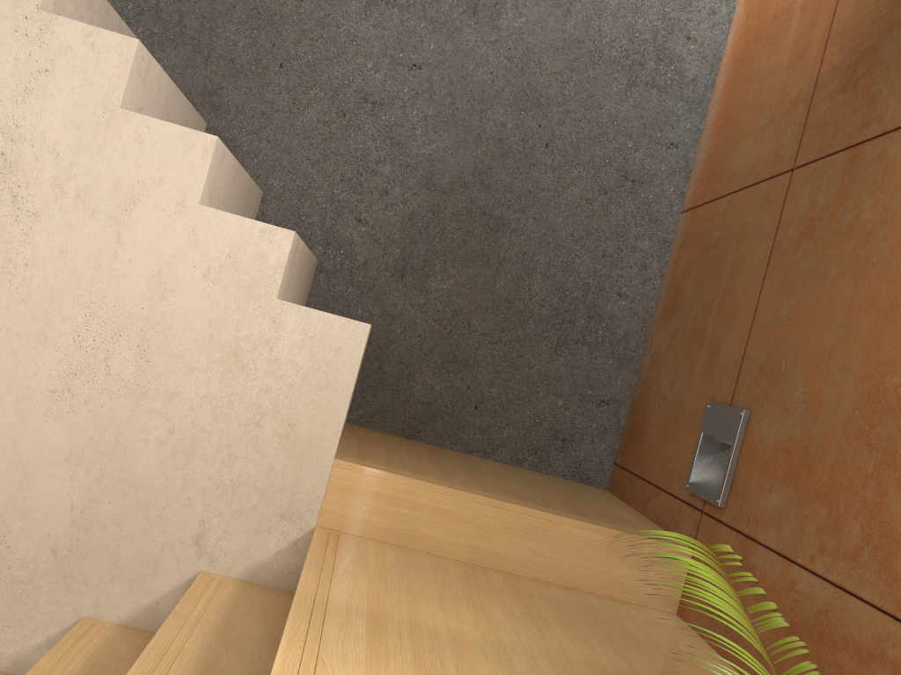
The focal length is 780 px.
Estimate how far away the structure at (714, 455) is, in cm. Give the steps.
Endpoints: (730, 406), (706, 500)
Physical span ≈ 26.5 cm
Span in the image = √((730 - 706)² + (500 - 406)²) = 97 px
Distance = focal length · physical span / span in the image = 780 · 26.5 / 97 = 213.1 cm
